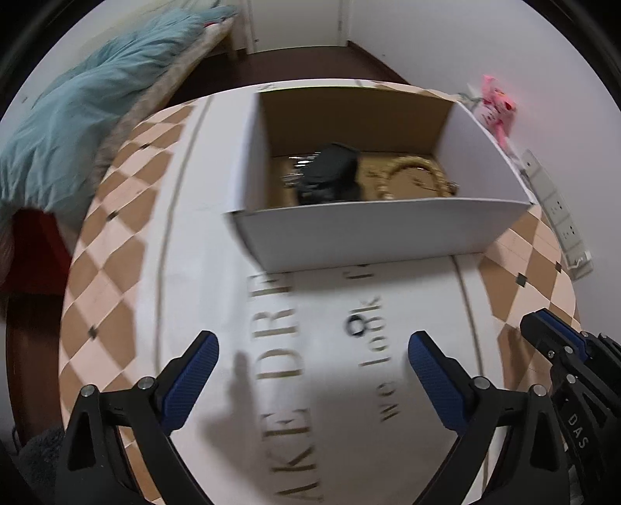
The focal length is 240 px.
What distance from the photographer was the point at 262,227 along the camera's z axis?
105mm

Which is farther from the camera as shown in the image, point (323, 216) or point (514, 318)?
point (514, 318)

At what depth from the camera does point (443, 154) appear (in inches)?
7.50

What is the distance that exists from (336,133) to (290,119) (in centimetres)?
4.3

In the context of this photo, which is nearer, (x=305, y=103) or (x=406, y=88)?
(x=305, y=103)

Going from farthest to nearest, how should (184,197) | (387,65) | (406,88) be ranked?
(387,65), (406,88), (184,197)

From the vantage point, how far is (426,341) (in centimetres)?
9.8

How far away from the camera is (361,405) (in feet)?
0.405

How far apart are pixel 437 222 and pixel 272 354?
0.403ft

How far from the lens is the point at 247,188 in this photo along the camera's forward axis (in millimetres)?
114

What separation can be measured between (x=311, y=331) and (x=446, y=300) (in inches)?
3.84

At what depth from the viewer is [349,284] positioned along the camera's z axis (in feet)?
0.510

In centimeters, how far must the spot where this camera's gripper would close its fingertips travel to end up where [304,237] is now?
5.0

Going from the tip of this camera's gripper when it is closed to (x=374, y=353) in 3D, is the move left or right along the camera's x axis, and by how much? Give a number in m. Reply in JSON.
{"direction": "right", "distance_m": 0.039}

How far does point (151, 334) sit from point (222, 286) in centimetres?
6.8

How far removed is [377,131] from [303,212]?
0.476ft

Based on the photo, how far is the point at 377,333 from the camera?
0.142 m

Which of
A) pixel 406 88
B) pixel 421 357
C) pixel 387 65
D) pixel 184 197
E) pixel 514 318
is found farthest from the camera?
pixel 387 65

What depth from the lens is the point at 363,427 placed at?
11.7 centimetres

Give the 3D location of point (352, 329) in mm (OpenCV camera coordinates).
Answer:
(25, 41, 143)

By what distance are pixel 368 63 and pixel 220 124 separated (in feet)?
6.197

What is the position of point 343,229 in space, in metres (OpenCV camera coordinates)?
(0.015, -0.017, 0.114)

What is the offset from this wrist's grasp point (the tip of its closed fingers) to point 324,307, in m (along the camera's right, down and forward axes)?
(0.008, -0.008, 0.019)

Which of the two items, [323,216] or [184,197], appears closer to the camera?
[323,216]

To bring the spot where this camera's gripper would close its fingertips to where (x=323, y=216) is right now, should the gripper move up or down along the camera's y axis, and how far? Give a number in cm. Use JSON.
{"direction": "up", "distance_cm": 5.5}

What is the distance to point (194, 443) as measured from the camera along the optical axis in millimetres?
109

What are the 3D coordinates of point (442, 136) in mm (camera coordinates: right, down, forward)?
(127, -124, 183)
